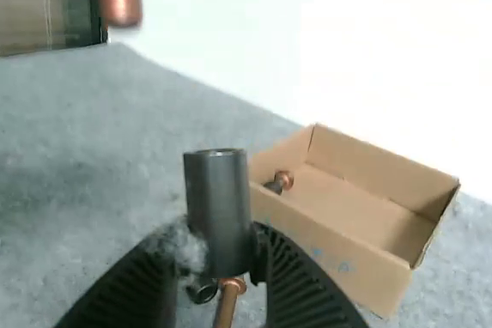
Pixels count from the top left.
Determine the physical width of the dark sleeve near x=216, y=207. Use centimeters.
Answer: 1.9 cm
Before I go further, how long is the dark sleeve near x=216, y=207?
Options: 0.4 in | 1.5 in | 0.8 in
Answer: 1.5 in
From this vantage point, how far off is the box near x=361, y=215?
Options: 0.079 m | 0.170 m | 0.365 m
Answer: 0.365 m
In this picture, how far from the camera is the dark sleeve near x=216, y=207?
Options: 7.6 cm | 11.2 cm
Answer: 11.2 cm
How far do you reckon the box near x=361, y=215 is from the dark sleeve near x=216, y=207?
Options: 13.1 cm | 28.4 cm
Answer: 28.4 cm
